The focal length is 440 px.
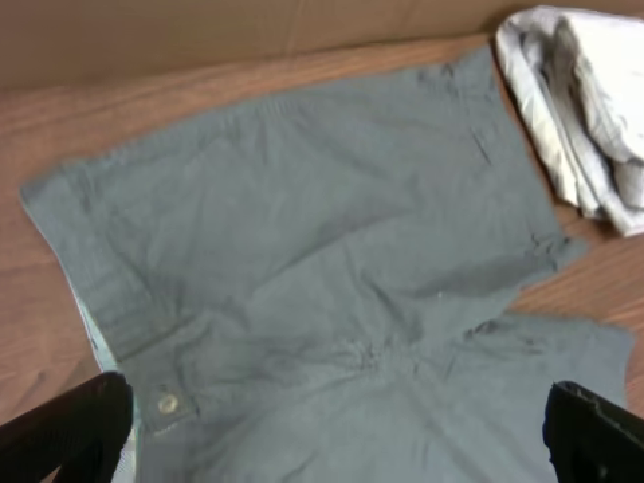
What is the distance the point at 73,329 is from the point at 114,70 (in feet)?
0.797

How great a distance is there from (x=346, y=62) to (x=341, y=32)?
0.034 metres

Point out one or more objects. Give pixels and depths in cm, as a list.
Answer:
- brown cardboard wall (179, 32): 39.4 cm

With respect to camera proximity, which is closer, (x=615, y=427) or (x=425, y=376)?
(x=615, y=427)

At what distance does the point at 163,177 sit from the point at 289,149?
0.127 metres

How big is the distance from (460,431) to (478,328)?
0.348ft

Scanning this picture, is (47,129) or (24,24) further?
(47,129)

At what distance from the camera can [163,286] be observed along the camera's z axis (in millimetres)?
401

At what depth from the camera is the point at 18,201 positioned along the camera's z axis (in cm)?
39.1

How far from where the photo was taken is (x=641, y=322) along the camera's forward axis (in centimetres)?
50.6

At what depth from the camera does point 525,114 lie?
1.712 ft

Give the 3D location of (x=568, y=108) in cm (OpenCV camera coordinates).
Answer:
(29.2, -15.8, 50.0)

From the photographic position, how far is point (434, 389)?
43.4cm

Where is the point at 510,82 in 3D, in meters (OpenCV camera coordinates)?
(0.234, -0.197, 0.528)

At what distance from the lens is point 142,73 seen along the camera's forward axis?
43.7 centimetres

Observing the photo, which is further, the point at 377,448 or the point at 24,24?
the point at 377,448

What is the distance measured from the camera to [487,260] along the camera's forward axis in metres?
0.479

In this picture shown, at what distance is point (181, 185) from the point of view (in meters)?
0.425
